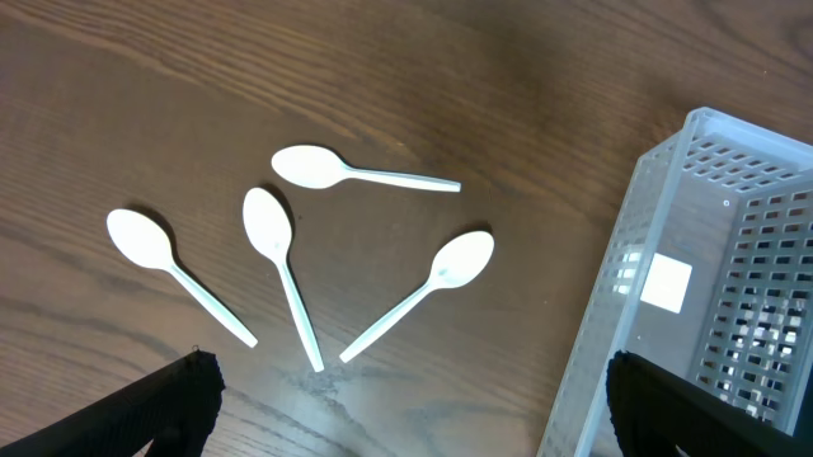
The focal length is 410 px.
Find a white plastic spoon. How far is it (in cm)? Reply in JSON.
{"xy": [267, 221], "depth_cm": 36.3}
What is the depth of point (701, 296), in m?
0.369
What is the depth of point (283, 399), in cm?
35.7
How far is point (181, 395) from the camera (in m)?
0.081
